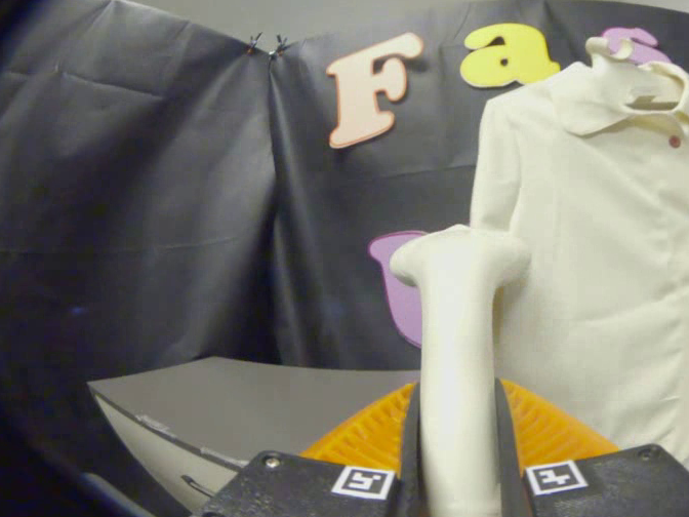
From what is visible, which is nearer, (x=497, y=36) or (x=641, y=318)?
(x=641, y=318)

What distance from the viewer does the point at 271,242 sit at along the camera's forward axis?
2.476ft

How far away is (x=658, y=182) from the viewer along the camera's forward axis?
21.0 centimetres

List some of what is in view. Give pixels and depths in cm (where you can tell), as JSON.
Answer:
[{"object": "grey table", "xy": [250, 403], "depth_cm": 39.4}, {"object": "hanger", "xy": [618, 60]}, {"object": "garment steamer", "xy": [456, 342]}, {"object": "shirt", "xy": [659, 271], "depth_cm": 20.4}]

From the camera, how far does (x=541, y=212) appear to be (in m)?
0.27

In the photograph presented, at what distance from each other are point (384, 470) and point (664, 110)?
1.500ft

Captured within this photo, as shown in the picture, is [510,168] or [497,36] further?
[497,36]

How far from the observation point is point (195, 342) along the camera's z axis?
603 mm

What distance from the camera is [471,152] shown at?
0.61m

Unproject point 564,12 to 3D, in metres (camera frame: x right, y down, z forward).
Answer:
(0.513, -0.790, 0.527)

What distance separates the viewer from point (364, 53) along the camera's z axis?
735mm

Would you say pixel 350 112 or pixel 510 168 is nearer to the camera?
pixel 510 168

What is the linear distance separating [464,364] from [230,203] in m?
0.69

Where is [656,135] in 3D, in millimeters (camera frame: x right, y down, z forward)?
(308, -150, 211)

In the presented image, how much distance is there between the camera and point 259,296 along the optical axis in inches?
28.63

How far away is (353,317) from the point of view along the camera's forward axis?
746mm

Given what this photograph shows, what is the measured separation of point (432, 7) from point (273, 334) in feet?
3.56

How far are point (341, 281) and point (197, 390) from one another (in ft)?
1.40
